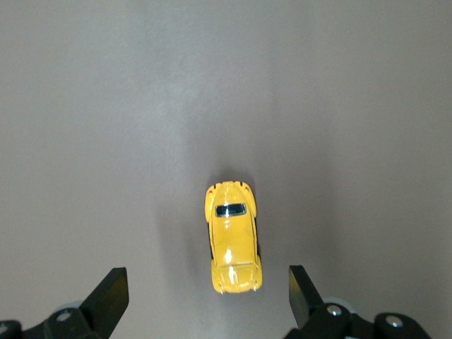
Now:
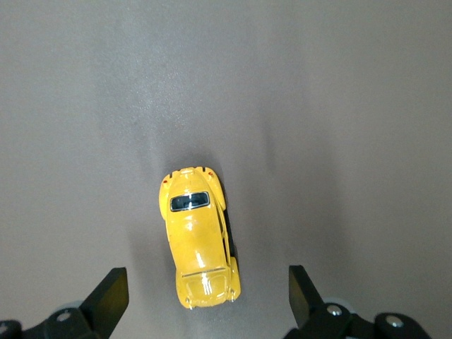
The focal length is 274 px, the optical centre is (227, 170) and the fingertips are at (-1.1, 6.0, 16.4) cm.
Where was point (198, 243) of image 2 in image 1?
[234, 243]
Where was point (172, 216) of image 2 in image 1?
[216, 220]
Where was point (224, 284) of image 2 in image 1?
[251, 276]
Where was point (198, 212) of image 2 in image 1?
[236, 219]
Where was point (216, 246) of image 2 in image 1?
[248, 246]
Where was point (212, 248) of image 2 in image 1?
[245, 247]
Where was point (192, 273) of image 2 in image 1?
[226, 265]
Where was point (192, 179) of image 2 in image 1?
[232, 192]
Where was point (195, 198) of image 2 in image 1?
[234, 207]
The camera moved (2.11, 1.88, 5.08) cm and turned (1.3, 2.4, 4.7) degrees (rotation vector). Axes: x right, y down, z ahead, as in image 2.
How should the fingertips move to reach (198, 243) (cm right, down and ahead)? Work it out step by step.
Same point in image 1: (234, 243)
Lens distortion: small
Without the rotation = (234, 243) rotated by (-1.3, -2.4, -4.7) degrees = (229, 249)
Disparity in x = 229 − 198 = 31 px
Pixels from centre = 229 − 227 = 2 px
Depth = (focal length × move right − pixels from centre × move ahead) / disparity = (274 × 2.11 − 2 × 5.08) / 31 = (578.14 − 10.16) / 31 = 567.98 / 31 = 18.3 cm
Right of the camera = (x − centre x) × depth / focal length = (198 − 227) × 18.3 / 274 = -1.9 cm
Down from the camera = (y − centre y) × depth / focal length = (243 − 170) × 18.3 / 274 = 4.9 cm
Offset = (right, down, depth) − fingertips = (-1.9, 4.9, 18.3) − (-1.1, 6.0, 16.4) = (-0.8, -1.1, 1.9) cm
Between the fingers? no
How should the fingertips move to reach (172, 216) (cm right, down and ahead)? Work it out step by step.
Same point in image 1: (216, 220)
Lens distortion: small
Without the rotation = (216, 220) rotated by (-1.3, -2.4, -4.7) degrees = (209, 228)
Disparity in x = 209 − 172 = 37 px
Pixels from centre = 209 − 227 = -18 px
Depth = (focal length × move right − pixels from centre × move ahead) / disparity = (274 × 2.11 − (-18) × 5.08) / 37 = (578.14 − (-91.44)) / 37 = 669.58 / 37 = 18.1 cm
Right of the camera = (x − centre x) × depth / focal length = (172 − 227) × 18.1 / 274 = -3.6 cm
Down from the camera = (y − centre y) × depth / focal length = (216 − 170) × 18.1 / 274 = 3.0 cm
Offset = (right, down, depth) − fingertips = (-3.6, 3.0, 18.1) − (-1.1, 6.0, 16.4) = (-2.5, -3.0, 1.7) cm
Between the fingers? no
